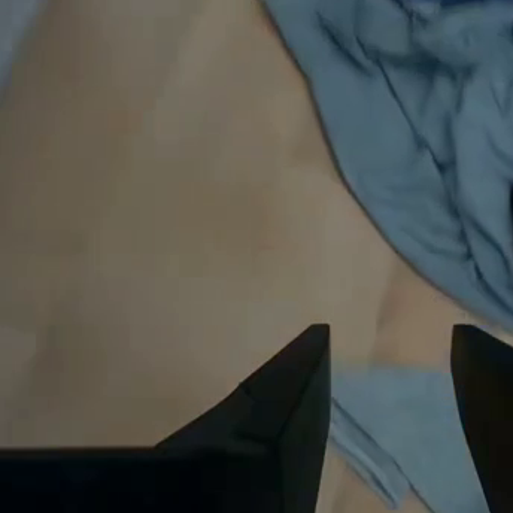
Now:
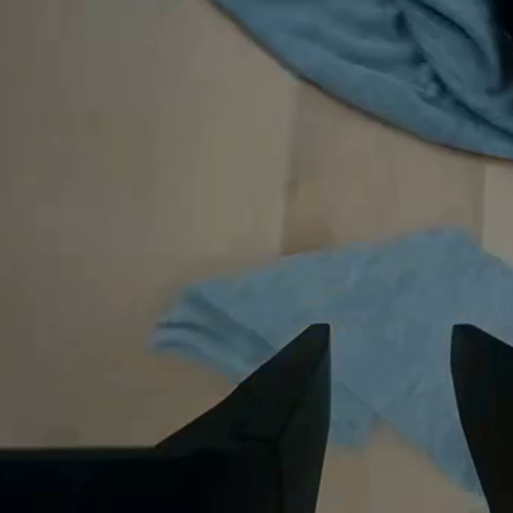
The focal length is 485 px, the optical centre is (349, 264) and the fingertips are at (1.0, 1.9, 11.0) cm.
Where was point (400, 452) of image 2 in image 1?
out of view
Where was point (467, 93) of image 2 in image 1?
[495, 284]
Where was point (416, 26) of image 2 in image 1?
[471, 237]
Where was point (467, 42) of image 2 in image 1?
[499, 254]
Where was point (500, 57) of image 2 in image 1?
out of view
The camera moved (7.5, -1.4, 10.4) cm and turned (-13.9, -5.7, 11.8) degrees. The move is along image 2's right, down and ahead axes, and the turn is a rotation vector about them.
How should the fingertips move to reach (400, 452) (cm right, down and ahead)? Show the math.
In image 1: out of view, so can't triangulate
Depth ~ 19.9 cm
Right of the camera = (x - centre x) * depth / focal length = (400 - 349) * 19.9 / 485 = 2.1 cm
Down from the camera = (y - centre y) * depth / focal length = (452 - 264) * 19.9 / 485 = 7.7 cm
Offset = (right, down, depth) - fingertips = (2.1, 7.7, 19.9) - (1.0, 1.9, 11.0) = (1.1, 5.8, 8.9) cm
Between the fingers? no
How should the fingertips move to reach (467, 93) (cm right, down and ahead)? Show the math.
In image 1: (495, 284)
Lens distortion: small
Without the rotation = (495, 284) rotated by (13.9, 5.7, -11.8) degrees = (543, 126)
Disparity in x = 543 - 467 = 76 px
Pixels from centre = 543 - 349 = 194 px
Depth = (focal length * move right - pixels from centre * move ahead) / disparity = (485 * 7.5 - 194 * 10.4) / 76 = (3637.5 - 2017.6) / 76 = 1619.9 / 76 = 21.3 cm
Right of the camera = (x - centre x) * depth / focal length = (467 - 349) * 21.3 / 485 = 5.2 cm
Down from the camera = (y - centre y) * depth / focal length = (93 - 264) * 21.3 / 485 = -7.5 cm
Offset = (right, down, depth) - fingertips = (5.2, -7.5, 21.3) - (1.0, 1.9, 11.0) = (4.2, -9.4, 10.3) cm
Between the fingers? no
